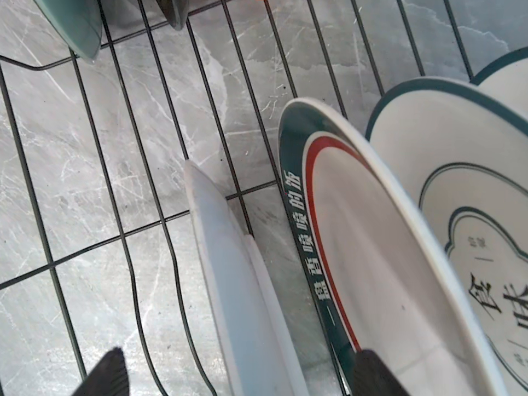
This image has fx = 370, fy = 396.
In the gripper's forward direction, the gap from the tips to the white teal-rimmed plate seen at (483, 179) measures 1.9 in.
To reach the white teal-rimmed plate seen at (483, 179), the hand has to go right.
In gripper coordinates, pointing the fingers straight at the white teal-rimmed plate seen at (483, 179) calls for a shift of 3.3 in right and 1.0 in up.
